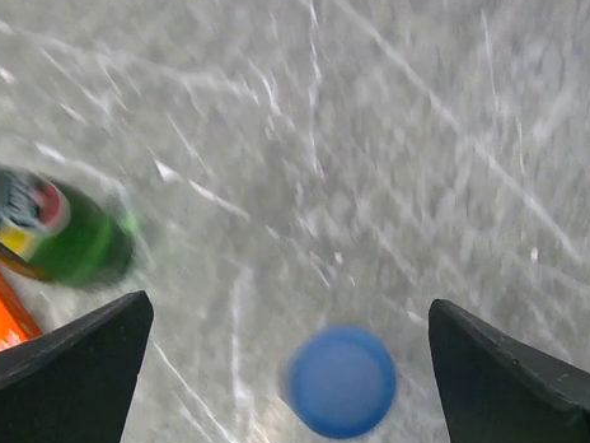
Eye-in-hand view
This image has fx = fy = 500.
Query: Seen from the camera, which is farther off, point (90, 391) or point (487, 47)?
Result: Point (487, 47).
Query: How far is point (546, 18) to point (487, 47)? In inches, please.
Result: Approx. 2.2 in.
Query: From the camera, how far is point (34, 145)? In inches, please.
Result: Approx. 17.6 in.
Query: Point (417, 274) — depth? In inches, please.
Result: Approx. 14.3 in.
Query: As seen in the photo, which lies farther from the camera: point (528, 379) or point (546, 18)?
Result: Point (546, 18).
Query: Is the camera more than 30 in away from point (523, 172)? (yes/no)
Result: No.
